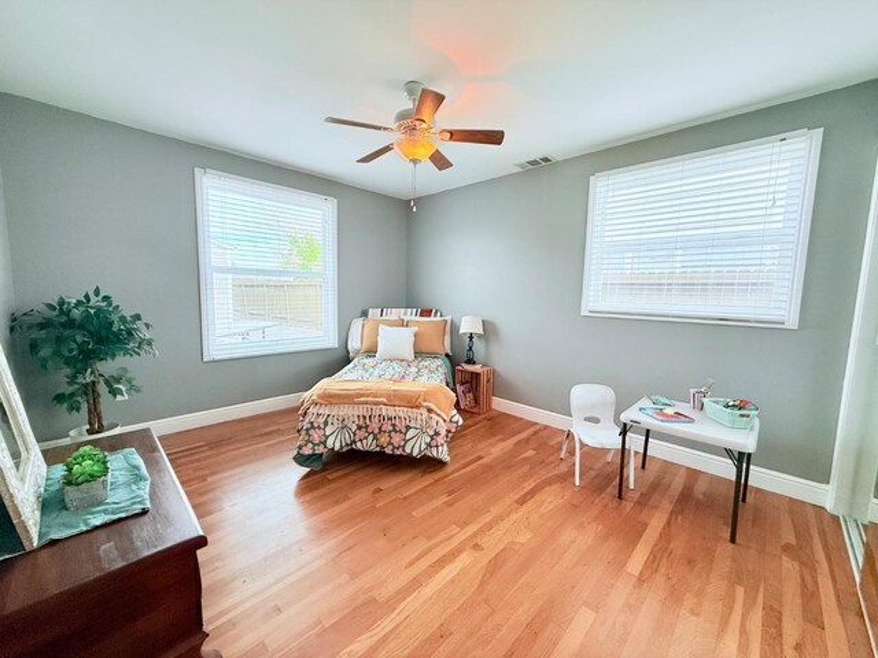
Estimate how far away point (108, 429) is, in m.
2.286
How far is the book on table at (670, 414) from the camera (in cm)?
210.9
